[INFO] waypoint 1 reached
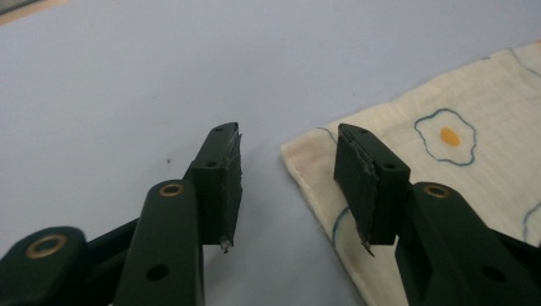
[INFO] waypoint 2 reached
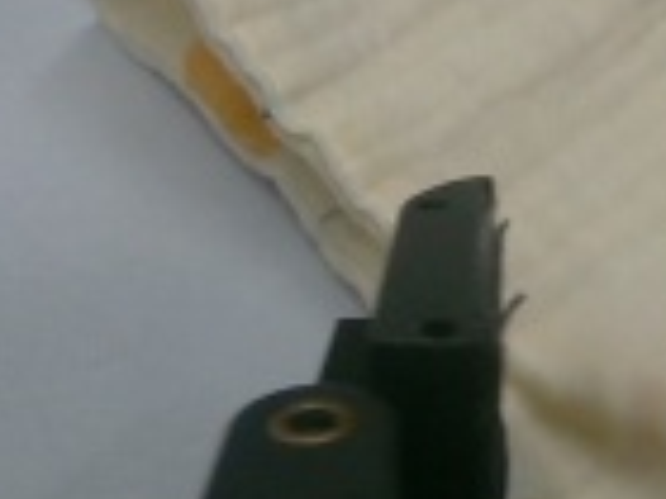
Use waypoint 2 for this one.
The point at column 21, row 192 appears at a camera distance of 0.17 m.
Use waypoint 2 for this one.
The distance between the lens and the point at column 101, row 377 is 0.14 m.
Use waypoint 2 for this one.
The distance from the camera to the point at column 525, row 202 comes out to 0.16 m.
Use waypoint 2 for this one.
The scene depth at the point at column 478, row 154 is 0.17 m.
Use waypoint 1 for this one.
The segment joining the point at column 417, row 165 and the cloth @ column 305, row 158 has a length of 0.05 m.
